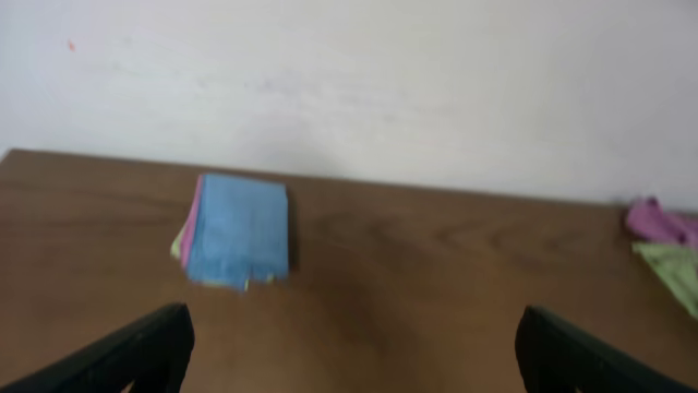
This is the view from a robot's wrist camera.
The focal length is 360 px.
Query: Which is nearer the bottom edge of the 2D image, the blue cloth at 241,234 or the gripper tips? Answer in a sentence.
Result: The gripper tips are nearer the bottom of the 2D image than the blue cloth at 241,234.
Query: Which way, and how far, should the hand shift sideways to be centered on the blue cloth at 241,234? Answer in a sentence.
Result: The left/right displacement of the blue cloth at 241,234 relative to the tool tip is 13.5 centimetres left.
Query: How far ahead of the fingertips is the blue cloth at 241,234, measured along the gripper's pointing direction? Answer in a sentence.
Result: The fingertips would come level with the blue cloth at 241,234 after a forward move of 29.9 centimetres.
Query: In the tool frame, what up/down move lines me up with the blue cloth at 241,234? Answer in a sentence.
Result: In the gripper's own frame, the vertical correction needed to align with the blue cloth at 241,234 is 16.0 centimetres down.
